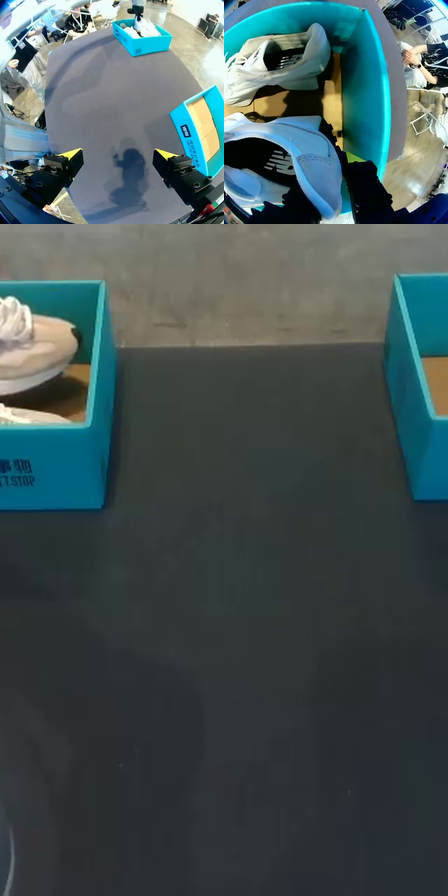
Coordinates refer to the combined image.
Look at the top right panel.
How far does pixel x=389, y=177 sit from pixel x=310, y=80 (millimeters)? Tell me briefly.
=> A string stretched from pixel x=310, y=80 to pixel x=389, y=177 would measure 1951 mm.
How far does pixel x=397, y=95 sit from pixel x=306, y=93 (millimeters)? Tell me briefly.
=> A string stretched from pixel x=306, y=93 to pixel x=397, y=95 would measure 261 mm.
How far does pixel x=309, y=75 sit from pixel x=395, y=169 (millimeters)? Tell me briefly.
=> A string stretched from pixel x=395, y=169 to pixel x=309, y=75 would measure 1942 mm.
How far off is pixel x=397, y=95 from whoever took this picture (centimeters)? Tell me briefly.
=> From the viewpoint of this photo, pixel x=397, y=95 is 26.1 cm away.
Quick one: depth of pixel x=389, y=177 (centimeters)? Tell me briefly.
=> The distance from the camera to pixel x=389, y=177 is 129.3 cm.
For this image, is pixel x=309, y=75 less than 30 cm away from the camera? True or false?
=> True
